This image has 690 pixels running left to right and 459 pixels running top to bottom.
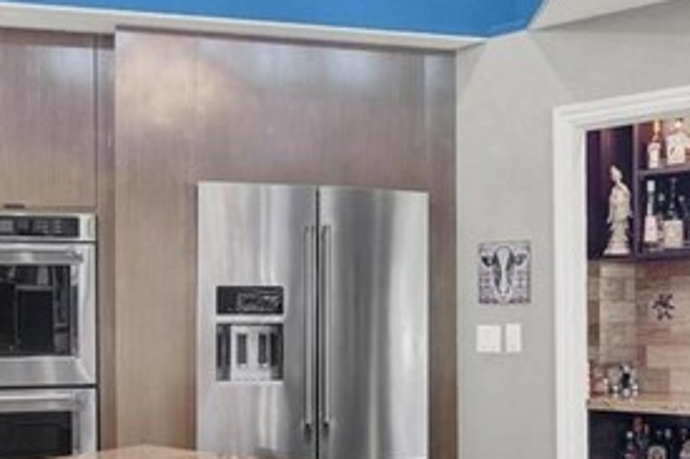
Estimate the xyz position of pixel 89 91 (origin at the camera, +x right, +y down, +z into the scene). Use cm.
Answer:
(-101, -55, 391)

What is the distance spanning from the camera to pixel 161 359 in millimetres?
3616

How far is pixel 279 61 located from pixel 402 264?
992 mm

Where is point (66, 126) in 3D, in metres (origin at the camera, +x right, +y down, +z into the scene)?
(-1.10, -0.40, 3.89)

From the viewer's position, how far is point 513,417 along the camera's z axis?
3.49 meters

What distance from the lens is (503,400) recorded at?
353cm

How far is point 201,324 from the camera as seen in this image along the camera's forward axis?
11.5ft

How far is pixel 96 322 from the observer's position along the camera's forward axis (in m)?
3.72

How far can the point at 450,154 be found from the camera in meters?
3.81

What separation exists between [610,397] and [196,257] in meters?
1.88

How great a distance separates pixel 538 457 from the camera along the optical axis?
3.39 m

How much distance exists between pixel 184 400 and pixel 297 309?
0.60 meters

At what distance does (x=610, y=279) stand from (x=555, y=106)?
3.31 feet

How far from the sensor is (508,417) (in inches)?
138

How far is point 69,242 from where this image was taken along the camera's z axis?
12.3 feet

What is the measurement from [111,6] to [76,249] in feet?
3.13

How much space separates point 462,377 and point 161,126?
1.59 meters

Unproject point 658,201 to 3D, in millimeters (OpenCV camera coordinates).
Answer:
(1498, -142, 3954)
